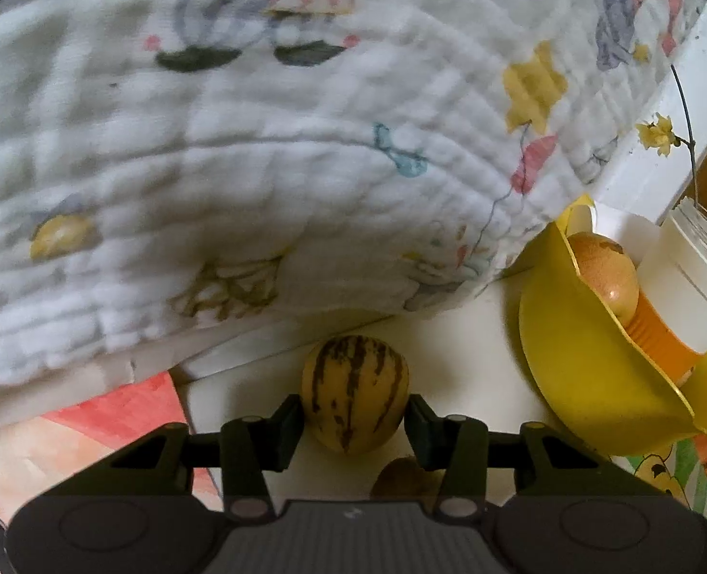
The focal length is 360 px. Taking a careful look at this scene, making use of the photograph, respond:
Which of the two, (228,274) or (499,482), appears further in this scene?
(499,482)

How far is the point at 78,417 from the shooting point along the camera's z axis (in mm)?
110

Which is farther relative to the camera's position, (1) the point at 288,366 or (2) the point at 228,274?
(1) the point at 288,366

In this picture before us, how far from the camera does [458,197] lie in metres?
0.101

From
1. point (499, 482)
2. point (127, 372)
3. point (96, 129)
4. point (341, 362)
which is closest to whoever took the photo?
point (96, 129)

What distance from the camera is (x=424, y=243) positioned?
0.363ft

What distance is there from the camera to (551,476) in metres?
0.061

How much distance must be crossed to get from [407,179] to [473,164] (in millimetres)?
22

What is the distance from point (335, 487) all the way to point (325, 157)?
13.6 cm

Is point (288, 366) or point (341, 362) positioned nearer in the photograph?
point (341, 362)

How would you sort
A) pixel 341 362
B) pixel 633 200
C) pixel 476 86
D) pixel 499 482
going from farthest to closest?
pixel 633 200, pixel 499 482, pixel 341 362, pixel 476 86

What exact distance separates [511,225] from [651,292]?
120 millimetres

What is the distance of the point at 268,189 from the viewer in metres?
0.073

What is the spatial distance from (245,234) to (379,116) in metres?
0.040

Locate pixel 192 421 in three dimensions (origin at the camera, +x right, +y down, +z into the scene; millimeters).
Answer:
(-73, 59, 140)

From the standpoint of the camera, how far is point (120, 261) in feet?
0.208

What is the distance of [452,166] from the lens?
9.1 centimetres

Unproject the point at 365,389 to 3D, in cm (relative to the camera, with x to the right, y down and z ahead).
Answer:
(0.5, 3.9, 13.0)

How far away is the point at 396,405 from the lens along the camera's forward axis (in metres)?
0.134

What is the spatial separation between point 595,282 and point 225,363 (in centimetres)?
19.2

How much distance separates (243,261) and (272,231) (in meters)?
0.011

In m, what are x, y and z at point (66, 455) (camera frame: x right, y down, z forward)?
(-0.124, 0.068, 0.102)

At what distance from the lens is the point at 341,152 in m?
0.074
